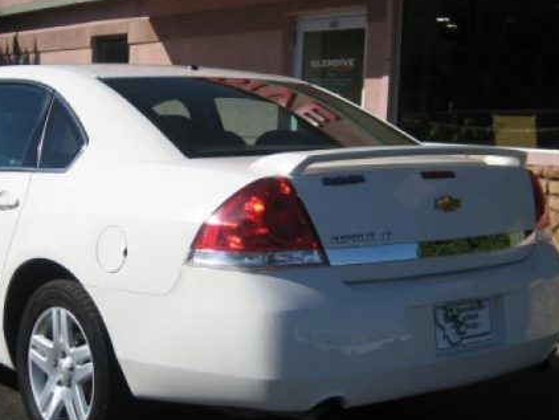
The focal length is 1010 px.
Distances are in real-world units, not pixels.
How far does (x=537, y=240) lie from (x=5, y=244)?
226cm

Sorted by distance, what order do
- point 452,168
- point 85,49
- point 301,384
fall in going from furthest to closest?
point 85,49
point 452,168
point 301,384

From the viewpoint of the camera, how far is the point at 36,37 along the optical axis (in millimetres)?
15020

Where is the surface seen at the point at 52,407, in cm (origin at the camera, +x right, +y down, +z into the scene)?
(-94, 82, 409)

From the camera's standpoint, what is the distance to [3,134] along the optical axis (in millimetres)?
4746

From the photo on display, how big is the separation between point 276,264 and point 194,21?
359 inches

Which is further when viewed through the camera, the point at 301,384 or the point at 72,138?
the point at 72,138

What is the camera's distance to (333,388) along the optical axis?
3449 millimetres

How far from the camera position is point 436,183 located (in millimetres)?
3911

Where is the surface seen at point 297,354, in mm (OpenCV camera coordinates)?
(60, 484, 3379)

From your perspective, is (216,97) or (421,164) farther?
(216,97)

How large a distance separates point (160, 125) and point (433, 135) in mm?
5925

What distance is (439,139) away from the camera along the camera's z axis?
9.75 m

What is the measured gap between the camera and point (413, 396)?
3.76 metres

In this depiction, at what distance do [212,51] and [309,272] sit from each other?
8.77 metres

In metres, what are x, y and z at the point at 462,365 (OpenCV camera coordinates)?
(0.68, 0.57, 3.77)

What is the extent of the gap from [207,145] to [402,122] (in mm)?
6013

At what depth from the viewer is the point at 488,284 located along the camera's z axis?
3913 mm

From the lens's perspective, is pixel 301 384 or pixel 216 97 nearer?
pixel 301 384

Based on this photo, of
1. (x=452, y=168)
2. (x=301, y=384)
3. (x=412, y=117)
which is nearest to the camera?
(x=301, y=384)

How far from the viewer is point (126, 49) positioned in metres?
13.4

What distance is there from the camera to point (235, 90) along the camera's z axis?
4.73m

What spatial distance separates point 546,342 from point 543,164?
469 cm
